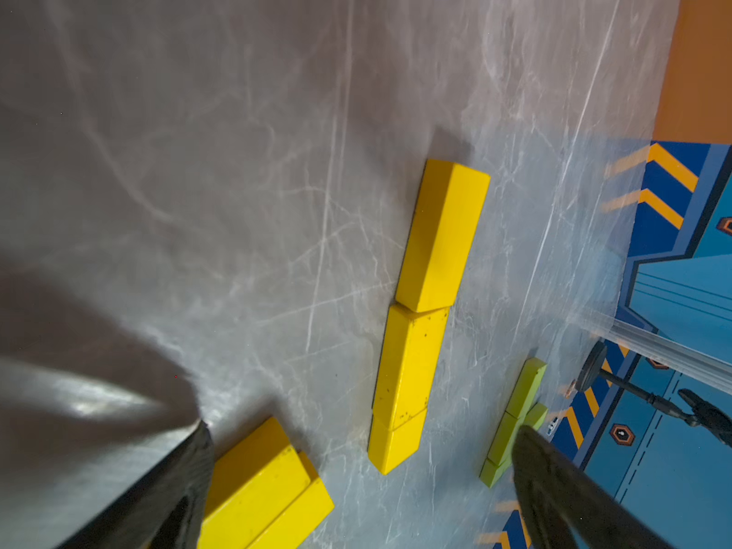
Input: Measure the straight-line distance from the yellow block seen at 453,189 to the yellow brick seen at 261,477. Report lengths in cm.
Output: Approx. 12.1cm
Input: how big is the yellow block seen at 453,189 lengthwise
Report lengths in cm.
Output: Approx. 6.0cm
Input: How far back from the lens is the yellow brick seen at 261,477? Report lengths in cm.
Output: Approx. 10.5cm
